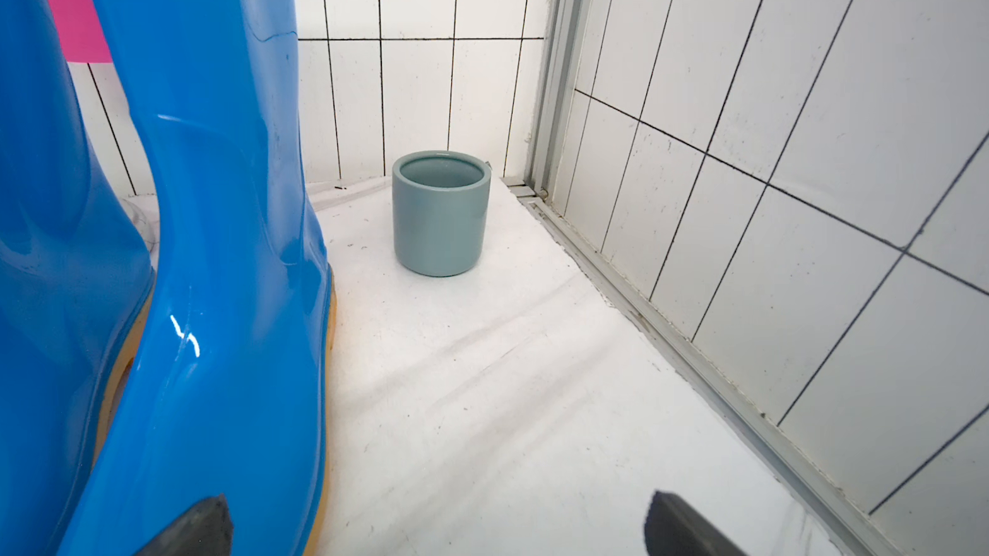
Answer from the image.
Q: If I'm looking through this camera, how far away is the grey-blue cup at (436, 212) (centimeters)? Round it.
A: 31 cm
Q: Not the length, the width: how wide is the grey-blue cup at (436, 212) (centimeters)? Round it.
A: 7 cm
